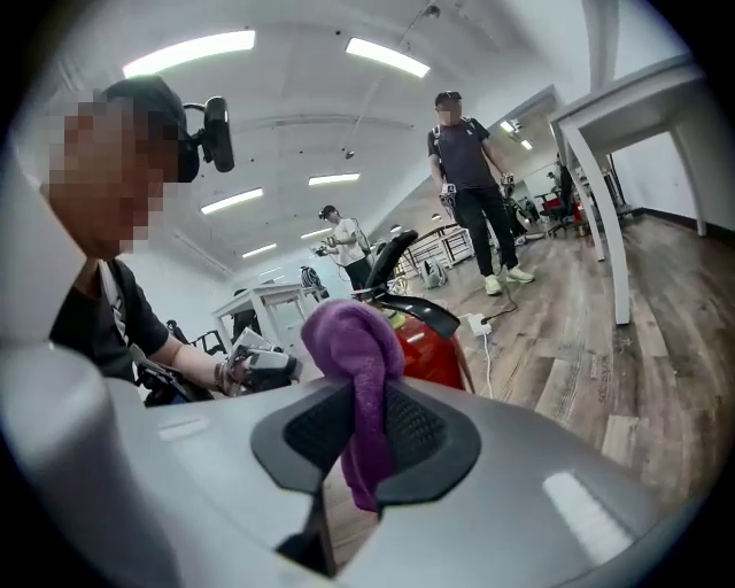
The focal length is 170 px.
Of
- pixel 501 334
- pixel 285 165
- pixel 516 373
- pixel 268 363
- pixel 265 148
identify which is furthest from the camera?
pixel 285 165

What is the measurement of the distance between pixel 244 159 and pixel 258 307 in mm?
3348

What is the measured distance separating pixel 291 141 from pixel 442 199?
3337 mm

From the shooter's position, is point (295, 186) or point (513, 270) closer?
point (513, 270)

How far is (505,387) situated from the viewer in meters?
0.43

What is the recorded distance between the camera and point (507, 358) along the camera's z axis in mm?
541

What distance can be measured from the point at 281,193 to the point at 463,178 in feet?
14.91

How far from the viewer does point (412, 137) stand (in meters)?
3.24

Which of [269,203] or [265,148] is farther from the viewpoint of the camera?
[269,203]

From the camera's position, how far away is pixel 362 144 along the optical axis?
3.29m

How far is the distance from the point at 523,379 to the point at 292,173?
496.4 cm

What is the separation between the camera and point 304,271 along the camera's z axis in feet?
10.04

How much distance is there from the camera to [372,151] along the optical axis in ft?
11.73

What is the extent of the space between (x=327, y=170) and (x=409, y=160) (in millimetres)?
2084

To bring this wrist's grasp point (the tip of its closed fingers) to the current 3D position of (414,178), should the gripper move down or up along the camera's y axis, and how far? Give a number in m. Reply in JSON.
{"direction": "up", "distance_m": 2.808}

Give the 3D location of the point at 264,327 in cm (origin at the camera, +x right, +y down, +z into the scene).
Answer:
(-78.4, 27.6, 114.4)

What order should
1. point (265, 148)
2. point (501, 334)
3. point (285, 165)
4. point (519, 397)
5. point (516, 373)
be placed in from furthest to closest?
point (285, 165) → point (265, 148) → point (501, 334) → point (516, 373) → point (519, 397)

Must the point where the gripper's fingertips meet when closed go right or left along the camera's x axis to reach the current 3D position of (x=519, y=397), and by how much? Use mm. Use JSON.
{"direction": "right", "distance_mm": 432}

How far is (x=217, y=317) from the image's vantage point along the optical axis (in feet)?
3.86

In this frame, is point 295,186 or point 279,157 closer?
point 279,157

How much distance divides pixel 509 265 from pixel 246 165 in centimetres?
454.6

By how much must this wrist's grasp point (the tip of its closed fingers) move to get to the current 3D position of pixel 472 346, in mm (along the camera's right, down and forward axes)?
(479, 211, 628)

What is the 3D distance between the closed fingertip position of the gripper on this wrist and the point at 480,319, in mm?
982

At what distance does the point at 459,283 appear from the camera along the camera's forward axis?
80.44 inches

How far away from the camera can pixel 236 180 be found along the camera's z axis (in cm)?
280.2

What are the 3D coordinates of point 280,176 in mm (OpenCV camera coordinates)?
(-2140, -2674, 3392)

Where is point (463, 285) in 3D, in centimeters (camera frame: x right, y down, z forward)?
(103.9, -5.4, 185.4)
